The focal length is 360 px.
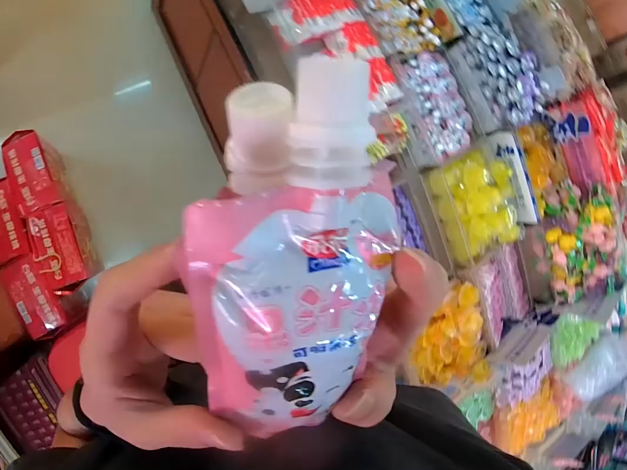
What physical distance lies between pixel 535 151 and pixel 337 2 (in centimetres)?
71.5

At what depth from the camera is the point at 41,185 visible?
0.88 metres

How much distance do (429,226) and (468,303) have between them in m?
0.25

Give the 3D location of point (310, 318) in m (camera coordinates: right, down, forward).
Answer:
(0.000, 0.021, 0.088)

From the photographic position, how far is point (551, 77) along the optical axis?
2.853 ft

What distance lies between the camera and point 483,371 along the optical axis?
970 mm

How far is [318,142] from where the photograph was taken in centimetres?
7.2

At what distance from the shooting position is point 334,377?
10.6 cm

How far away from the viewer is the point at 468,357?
95.1 cm

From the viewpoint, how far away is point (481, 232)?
3.065 feet

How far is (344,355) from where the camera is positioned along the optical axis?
0.10 meters

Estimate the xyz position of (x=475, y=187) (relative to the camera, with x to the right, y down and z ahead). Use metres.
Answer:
(0.451, -0.119, 0.924)

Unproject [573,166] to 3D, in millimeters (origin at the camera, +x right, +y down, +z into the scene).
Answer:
(893, -193, 975)

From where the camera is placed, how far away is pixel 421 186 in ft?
3.23
